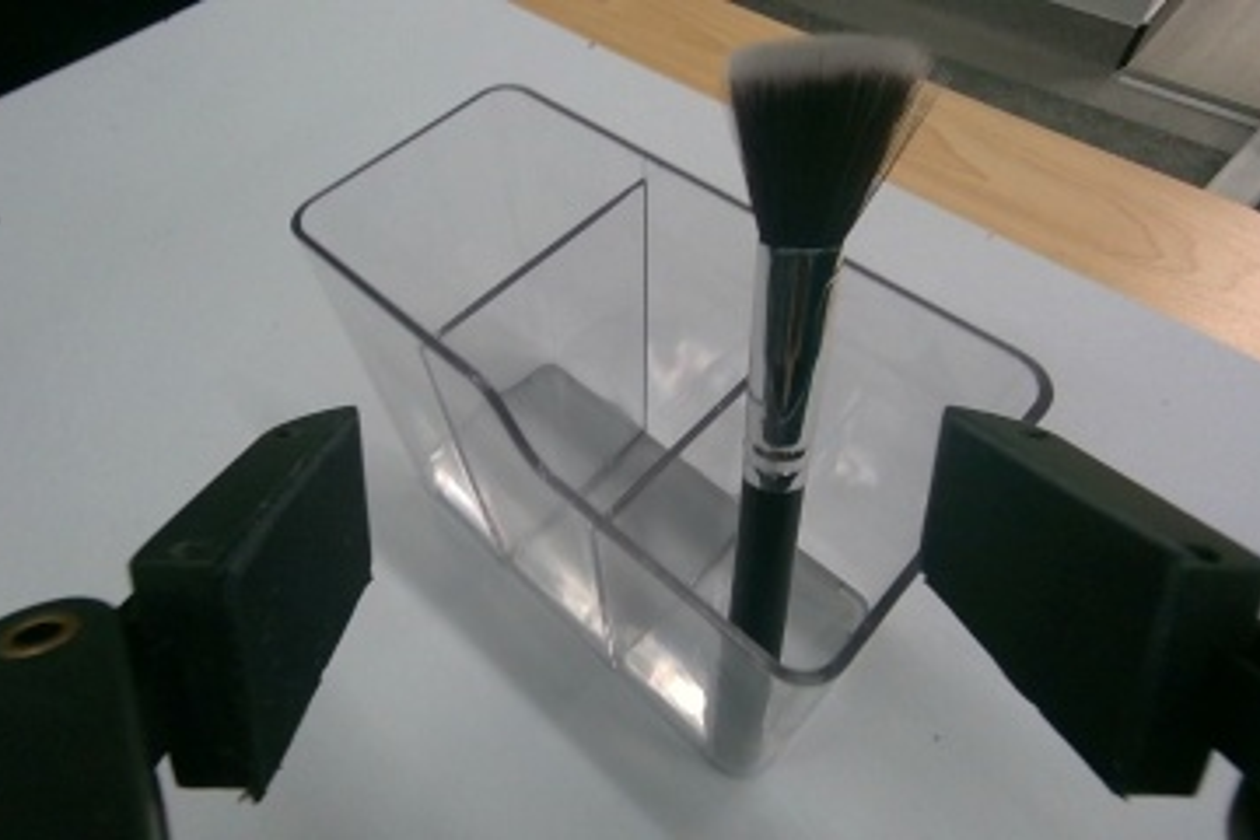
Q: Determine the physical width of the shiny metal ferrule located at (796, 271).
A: about 1.0 cm
